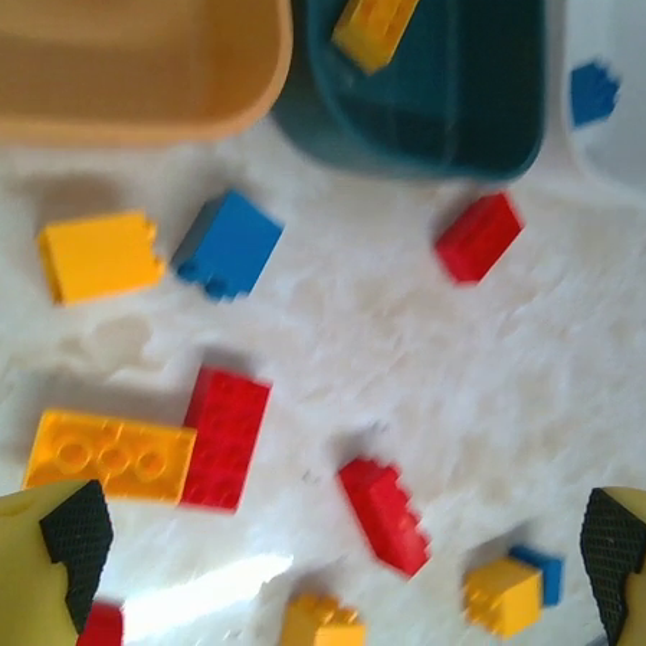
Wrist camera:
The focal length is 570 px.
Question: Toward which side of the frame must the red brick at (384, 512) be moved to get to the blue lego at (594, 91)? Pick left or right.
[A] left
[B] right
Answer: [B] right

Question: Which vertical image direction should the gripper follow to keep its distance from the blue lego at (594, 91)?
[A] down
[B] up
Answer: [A] down

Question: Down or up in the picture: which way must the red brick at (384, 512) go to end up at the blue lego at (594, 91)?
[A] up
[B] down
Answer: [A] up

